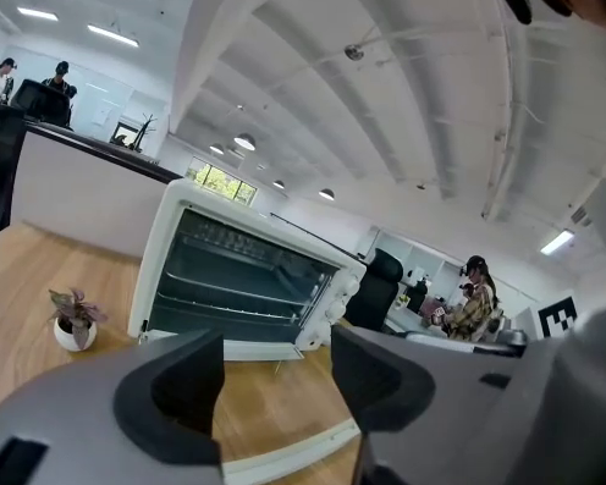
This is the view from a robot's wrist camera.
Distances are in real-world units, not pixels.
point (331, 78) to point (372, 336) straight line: 384.7 centimeters
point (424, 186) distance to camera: 444.3 centimeters
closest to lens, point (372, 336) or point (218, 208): point (372, 336)
